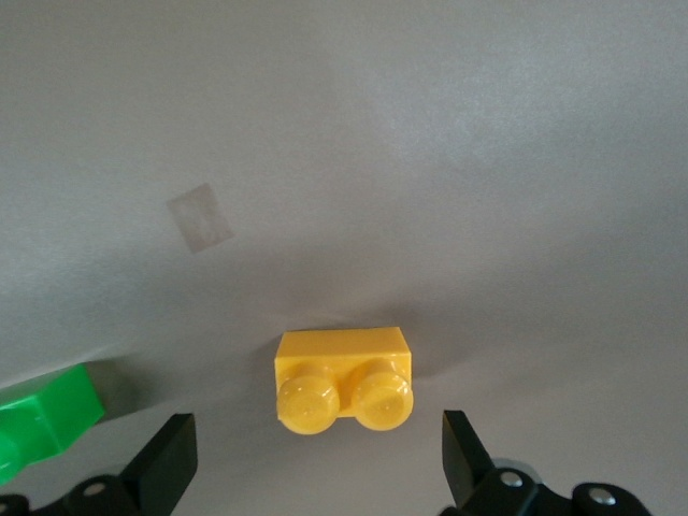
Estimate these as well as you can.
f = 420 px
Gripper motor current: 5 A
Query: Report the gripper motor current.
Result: 5 A
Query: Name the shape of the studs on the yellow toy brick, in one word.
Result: Round
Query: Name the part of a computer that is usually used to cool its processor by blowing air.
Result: The fan
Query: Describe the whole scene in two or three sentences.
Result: A yellow toy brick with two round studs sits on a plain grey surface, between the two black fingers of a gripper. Part of a green block shows at the left edge, and there is a faint brownish four-sided patch on the surface above.
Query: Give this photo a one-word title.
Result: Blocks
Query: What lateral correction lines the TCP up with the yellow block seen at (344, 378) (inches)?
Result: 0.4 right
